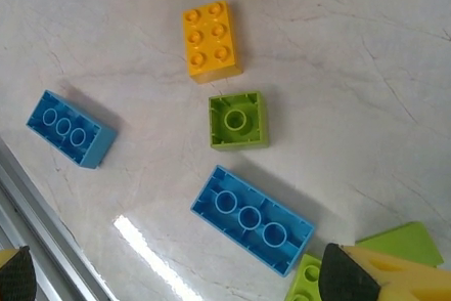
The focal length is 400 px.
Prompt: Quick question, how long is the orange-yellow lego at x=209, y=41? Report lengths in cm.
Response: 5.1

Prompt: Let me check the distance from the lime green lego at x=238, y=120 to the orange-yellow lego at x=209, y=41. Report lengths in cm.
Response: 5.7

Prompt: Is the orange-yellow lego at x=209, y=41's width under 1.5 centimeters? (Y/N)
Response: N.

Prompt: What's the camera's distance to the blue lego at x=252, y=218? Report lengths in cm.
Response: 22.7

